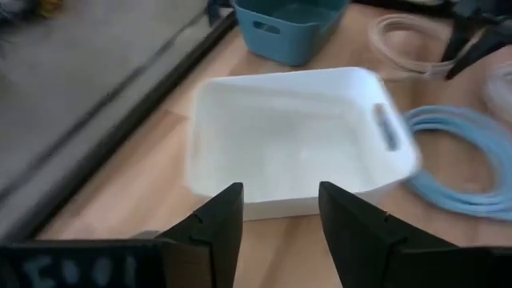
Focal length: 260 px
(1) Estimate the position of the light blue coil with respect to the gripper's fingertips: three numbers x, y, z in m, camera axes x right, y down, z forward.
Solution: (0.232, -0.051, 0.204)
